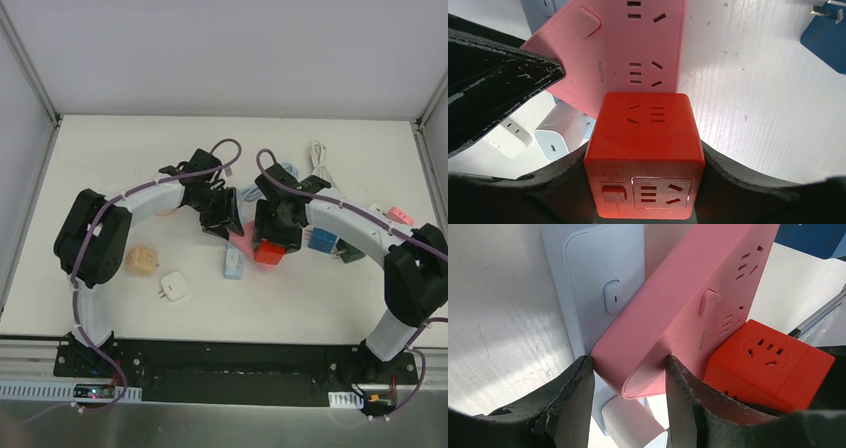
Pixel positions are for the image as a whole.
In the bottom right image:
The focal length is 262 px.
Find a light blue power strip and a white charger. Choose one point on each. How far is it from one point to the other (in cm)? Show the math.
Light blue power strip: at (593, 273), depth ≈ 11.7 cm
White charger: at (641, 438), depth ≈ 17.4 cm
Offset in the image plane ≈ 10.1 cm
Depth offset = 17.4 − 11.7 = 5.7 cm
Total distance = √(offset in the image plane² + depth offset²) = √(10.1² + 5.7²) = 11.6 cm
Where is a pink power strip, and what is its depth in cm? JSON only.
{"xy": [686, 297], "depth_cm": 12.6}
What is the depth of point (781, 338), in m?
0.17
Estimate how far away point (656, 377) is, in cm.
14.6
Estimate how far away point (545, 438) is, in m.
0.07
